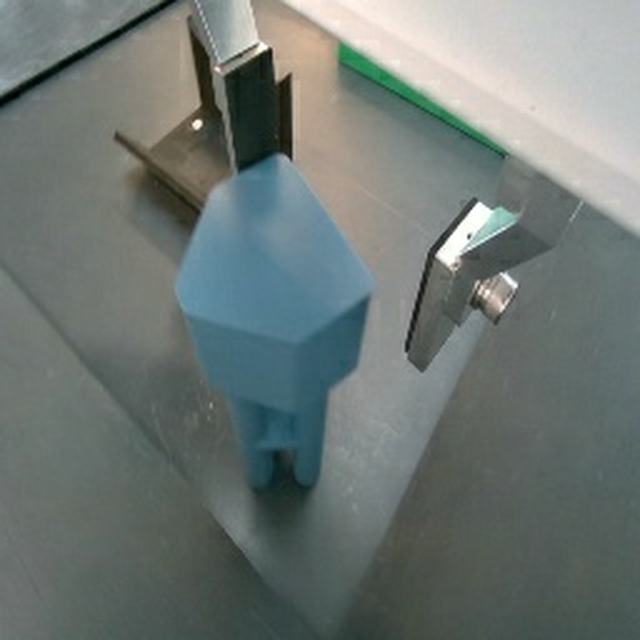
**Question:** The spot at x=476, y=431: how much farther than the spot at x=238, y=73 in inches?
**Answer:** Close to 4.3 in.

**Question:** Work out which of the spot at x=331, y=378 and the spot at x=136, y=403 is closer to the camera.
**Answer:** The spot at x=331, y=378.

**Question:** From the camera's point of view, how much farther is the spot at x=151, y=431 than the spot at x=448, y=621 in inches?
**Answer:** Roughly 3.5 in farther from the camera.

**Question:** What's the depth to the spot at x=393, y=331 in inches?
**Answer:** The camera is 12.0 in from the spot at x=393, y=331.

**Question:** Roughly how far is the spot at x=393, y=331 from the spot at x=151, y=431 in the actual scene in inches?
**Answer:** Straight line: 7.3 in.

